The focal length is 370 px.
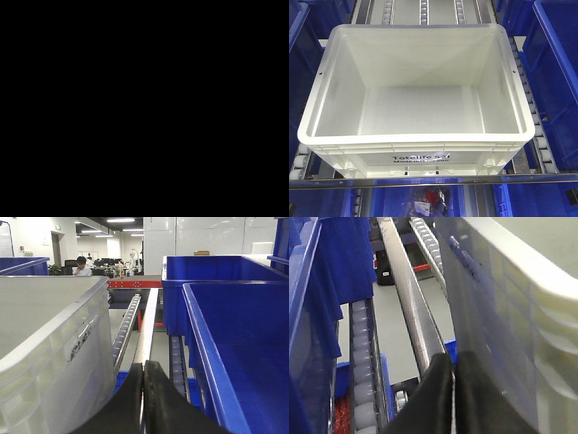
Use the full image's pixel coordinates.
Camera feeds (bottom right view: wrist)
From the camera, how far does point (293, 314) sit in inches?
11.25

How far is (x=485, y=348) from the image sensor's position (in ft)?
1.028

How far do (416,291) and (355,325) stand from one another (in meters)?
0.110

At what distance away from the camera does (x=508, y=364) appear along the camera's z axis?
0.257 m

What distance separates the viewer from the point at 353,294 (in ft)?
2.120

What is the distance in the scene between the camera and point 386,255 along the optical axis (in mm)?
798

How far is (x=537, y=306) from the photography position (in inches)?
6.77

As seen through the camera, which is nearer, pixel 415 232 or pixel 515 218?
pixel 515 218

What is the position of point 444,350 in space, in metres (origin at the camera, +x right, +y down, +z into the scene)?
(0.014, 0.031, 0.451)

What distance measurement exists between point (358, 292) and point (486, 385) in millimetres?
572

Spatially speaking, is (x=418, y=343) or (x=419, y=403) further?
(x=418, y=343)

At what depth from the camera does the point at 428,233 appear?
981mm

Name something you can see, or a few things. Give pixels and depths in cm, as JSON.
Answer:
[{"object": "metal rail", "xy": [410, 302], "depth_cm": 57.7}]

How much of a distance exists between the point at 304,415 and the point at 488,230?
18.9 centimetres

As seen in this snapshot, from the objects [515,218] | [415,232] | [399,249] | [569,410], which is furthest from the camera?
[415,232]

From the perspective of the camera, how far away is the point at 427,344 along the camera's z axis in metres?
0.469

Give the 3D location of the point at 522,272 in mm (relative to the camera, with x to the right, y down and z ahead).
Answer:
(43, -26, 175)

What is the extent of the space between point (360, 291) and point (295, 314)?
36.0 centimetres
